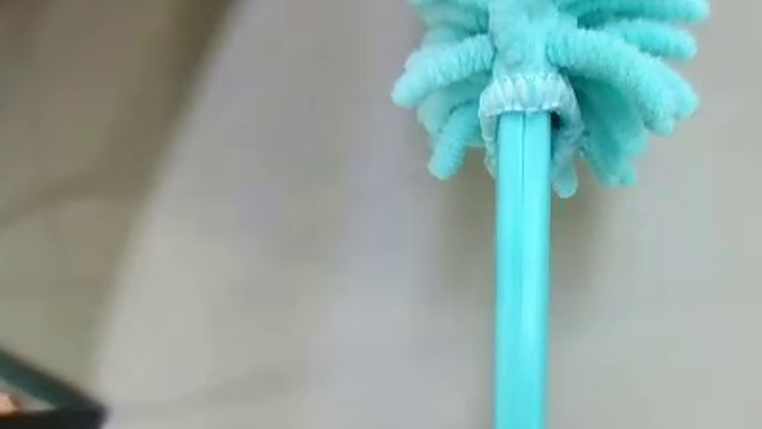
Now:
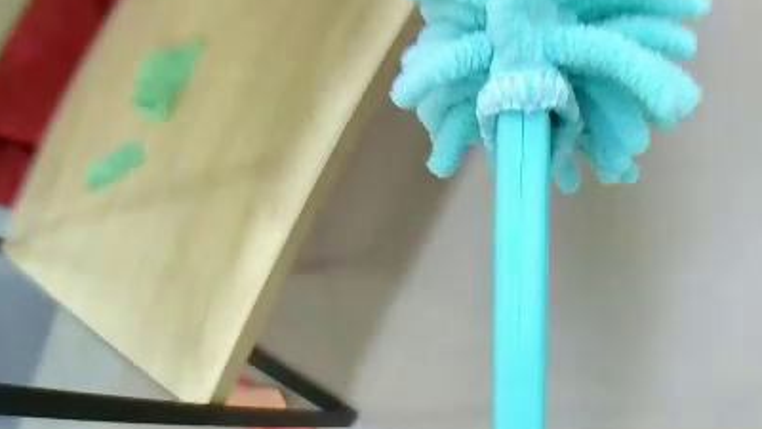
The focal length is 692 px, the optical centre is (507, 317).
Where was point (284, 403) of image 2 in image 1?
[13, 406]
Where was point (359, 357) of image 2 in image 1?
[97, 324]
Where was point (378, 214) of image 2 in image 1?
[105, 118]
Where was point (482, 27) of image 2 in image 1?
moved
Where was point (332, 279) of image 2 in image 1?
[53, 220]
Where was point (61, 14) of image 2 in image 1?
out of view
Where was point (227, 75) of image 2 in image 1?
out of view
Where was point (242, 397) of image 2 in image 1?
out of view
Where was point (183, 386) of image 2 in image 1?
out of view
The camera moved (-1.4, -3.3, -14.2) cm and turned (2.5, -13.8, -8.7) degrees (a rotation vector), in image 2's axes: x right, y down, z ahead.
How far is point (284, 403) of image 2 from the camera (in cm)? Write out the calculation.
Match in image 1: (13, 406)
Lens distortion: too large to triangulate
Depth ~ 45.2 cm
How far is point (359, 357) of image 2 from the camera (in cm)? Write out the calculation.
Match in image 1: (97, 324)
Lens distortion: too large to triangulate
Depth ~ 44.9 cm
